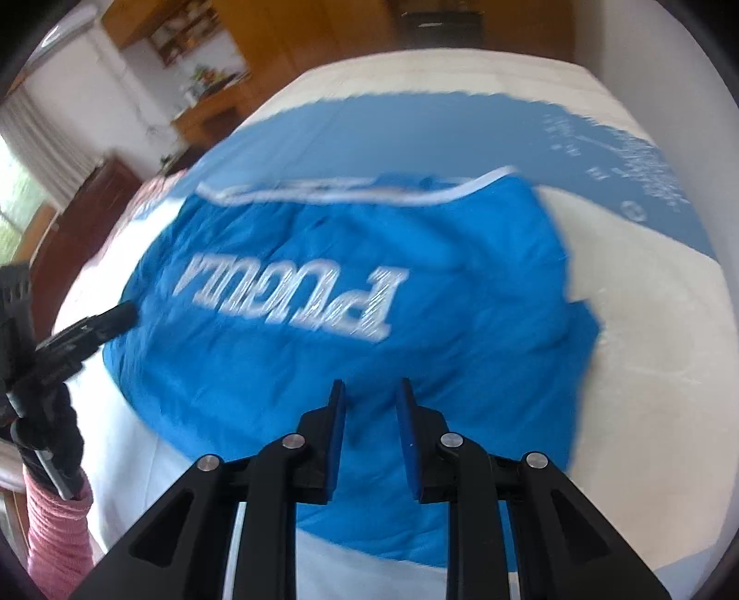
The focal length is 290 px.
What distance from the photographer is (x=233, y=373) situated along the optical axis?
180mm

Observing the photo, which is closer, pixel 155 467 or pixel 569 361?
pixel 569 361

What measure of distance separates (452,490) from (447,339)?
10.5 cm

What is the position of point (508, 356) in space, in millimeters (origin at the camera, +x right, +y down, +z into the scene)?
(79, 24, 146)

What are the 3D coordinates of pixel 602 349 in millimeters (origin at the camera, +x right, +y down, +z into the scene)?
(173, 27, 157)

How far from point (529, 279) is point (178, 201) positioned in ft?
1.908

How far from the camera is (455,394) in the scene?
0.473ft

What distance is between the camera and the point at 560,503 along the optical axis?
0.158 feet

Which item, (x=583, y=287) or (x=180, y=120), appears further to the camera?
(x=180, y=120)

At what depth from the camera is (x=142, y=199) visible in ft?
4.735

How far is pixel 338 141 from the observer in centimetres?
36.0

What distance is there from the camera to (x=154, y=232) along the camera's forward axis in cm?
41.7

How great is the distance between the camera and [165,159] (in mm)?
1758

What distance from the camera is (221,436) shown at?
0.163 meters

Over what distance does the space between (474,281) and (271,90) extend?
218.6 centimetres

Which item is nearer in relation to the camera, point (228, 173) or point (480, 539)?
point (480, 539)

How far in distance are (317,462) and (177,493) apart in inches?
1.65
